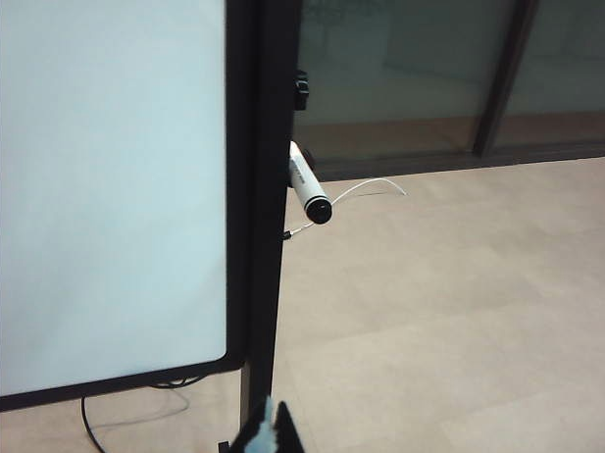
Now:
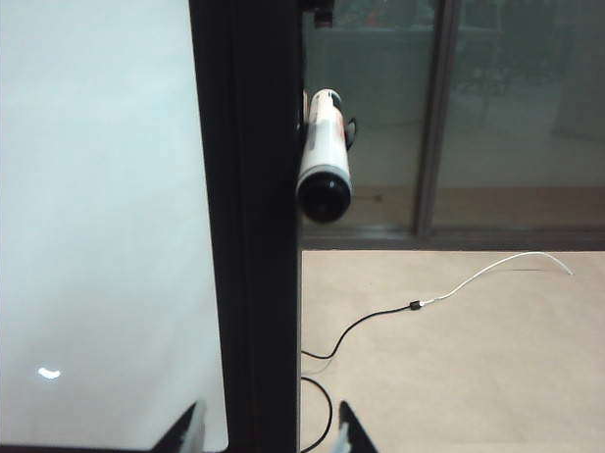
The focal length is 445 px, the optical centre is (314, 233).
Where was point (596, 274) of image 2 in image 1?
[423, 192]
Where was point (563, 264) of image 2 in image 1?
[398, 186]
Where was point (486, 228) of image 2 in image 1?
[339, 161]
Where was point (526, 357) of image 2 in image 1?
[376, 265]
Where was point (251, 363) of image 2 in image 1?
[257, 295]
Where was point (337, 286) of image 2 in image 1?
hidden
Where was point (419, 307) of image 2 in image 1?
[289, 236]
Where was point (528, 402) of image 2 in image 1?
[380, 300]
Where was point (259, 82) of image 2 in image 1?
[278, 144]
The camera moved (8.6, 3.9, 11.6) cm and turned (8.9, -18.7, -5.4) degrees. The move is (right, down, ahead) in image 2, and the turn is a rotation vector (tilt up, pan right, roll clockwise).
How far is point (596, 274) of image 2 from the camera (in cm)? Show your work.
Match in image 1: (423, 192)
Lens distortion: small
Without the rotation = (423, 192) rotated by (-8.9, 18.7, 5.4) degrees = (598, 281)
Disparity in y = 281 − 274 = 7 px, too small to triangulate
Depth ≈ 170.3 cm
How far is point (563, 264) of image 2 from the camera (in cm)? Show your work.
Match in image 1: (398, 186)
Lens distortion: small
Without the rotation = (398, 186) rotated by (-8.9, 18.7, 5.4) degrees = (565, 271)
Disparity in y = 271 − 264 = 7 px, too small to triangulate
Depth ≈ 176.1 cm
